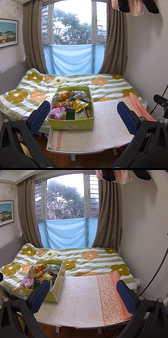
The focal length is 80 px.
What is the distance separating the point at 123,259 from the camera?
4.352 ft

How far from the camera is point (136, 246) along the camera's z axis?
0.91 m

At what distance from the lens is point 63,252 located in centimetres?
130.2

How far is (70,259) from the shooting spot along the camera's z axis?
113.1 centimetres

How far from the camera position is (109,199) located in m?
1.17

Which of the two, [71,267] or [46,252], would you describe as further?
[46,252]

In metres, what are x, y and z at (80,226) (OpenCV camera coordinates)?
(-0.065, -0.552, 1.546)

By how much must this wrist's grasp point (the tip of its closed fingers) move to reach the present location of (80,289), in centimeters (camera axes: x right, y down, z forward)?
(-1.9, 18.2, 34.8)

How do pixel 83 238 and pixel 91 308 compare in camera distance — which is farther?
pixel 83 238

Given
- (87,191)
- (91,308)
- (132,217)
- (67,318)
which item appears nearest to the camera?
(67,318)

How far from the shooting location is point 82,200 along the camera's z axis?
138.6 cm

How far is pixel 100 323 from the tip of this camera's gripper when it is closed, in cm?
32.8

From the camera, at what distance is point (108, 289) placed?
18.14 inches

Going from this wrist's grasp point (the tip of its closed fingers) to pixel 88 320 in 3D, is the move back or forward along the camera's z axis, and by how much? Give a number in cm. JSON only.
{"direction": "forward", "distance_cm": 15.6}

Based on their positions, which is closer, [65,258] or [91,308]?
[91,308]

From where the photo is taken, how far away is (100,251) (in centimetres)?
132.2

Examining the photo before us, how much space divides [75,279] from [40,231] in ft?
4.66

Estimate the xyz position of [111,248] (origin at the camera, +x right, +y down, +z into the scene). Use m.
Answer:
(0.556, -0.120, 1.533)

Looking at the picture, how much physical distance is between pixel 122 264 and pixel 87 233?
981 millimetres

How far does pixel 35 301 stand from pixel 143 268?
103.5 cm

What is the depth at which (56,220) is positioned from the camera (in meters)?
1.46

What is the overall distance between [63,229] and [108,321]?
1609mm

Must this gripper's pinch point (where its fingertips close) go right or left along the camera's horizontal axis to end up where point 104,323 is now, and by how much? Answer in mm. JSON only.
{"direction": "right", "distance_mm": 103}

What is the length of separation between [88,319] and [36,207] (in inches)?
81.40

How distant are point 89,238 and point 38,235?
1082mm

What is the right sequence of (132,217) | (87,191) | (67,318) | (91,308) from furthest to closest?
(87,191) > (132,217) > (91,308) > (67,318)

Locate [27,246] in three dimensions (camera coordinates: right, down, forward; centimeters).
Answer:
(-108.3, -16.6, 123.3)
